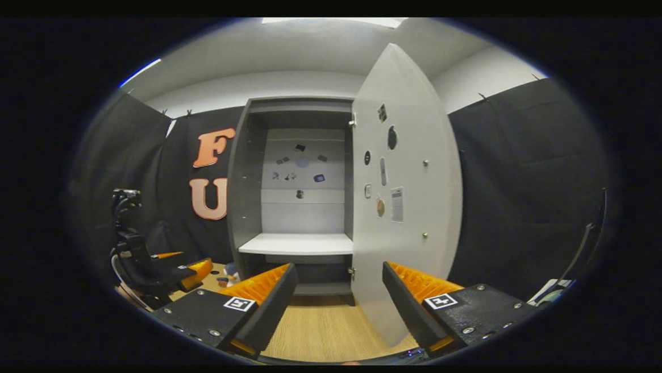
What's the distance from my viewpoint to the cabinet at (292, 179) in cm?
Answer: ~85.8 cm
hey which is further back, point (204, 210) or point (402, 251)
Answer: point (204, 210)
Can you measure the cabinet at (292, 179) to the door at (407, 214) in cm?
Answer: ~70.3 cm
59 cm — is point (402, 174) closer than that to the camera?
Answer: yep
depth check: the door at (407, 214) beyond point (394, 117)?
Answer: nope
